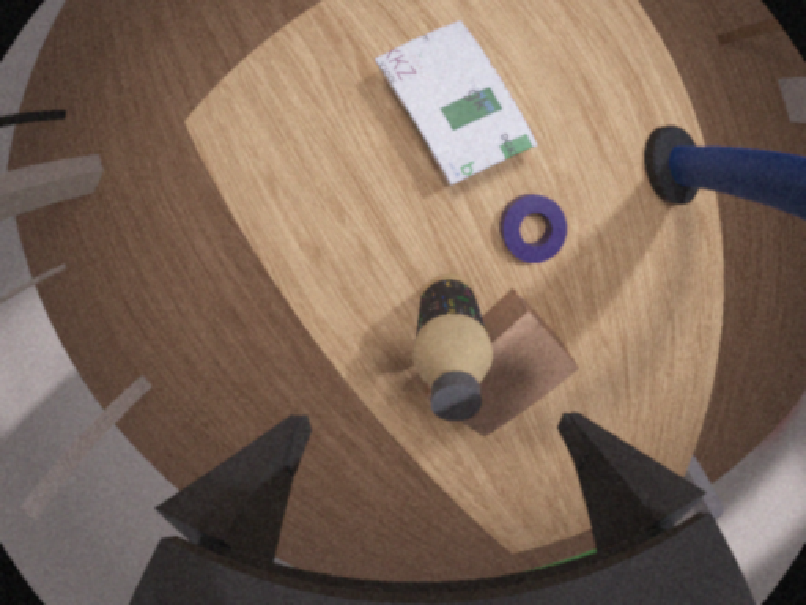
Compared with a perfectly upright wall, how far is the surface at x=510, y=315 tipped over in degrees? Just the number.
1
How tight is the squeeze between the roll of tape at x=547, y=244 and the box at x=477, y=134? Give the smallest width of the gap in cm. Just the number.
3.8
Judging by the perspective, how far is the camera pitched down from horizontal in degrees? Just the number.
66
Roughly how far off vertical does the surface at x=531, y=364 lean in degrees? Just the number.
90
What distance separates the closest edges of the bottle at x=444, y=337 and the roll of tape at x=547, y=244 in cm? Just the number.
5.2
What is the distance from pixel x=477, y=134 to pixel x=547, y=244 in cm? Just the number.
11.9
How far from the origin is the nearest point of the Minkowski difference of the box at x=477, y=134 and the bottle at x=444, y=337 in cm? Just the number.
8.8
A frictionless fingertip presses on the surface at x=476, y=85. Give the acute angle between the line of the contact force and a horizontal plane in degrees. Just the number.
90
